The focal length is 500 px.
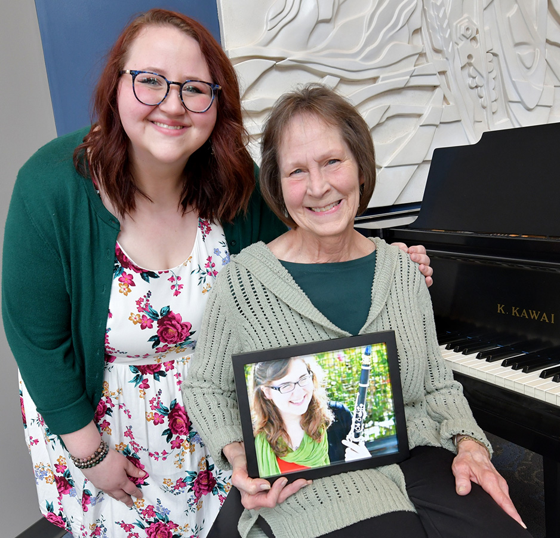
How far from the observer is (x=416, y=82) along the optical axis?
329 cm

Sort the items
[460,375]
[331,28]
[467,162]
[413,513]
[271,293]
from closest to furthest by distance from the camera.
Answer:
[413,513], [271,293], [460,375], [467,162], [331,28]

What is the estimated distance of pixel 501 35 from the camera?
3.73 metres

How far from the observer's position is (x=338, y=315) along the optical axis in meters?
1.29

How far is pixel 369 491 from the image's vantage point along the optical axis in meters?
1.08

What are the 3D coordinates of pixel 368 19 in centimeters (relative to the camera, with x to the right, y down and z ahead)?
(53, -150, 301)

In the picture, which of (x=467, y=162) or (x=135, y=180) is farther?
(x=467, y=162)

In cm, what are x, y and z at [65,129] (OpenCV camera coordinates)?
(-103, -67, 240)

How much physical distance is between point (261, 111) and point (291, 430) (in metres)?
1.99

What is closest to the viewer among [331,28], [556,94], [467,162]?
[467,162]

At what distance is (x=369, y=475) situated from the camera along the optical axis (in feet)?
3.67

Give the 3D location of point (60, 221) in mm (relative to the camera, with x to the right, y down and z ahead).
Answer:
(-545, -118, 1241)

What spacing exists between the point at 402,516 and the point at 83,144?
118 centimetres

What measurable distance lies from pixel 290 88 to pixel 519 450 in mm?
2376

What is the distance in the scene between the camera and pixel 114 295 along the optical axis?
133 centimetres

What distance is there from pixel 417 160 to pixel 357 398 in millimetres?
2571

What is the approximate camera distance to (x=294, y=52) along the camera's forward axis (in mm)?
2721

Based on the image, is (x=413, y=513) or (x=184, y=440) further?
(x=184, y=440)

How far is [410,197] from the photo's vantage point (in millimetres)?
3408

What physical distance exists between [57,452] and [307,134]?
1.16 m

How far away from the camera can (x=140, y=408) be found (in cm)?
142

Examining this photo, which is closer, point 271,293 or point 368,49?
point 271,293

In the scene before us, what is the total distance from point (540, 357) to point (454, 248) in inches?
19.5
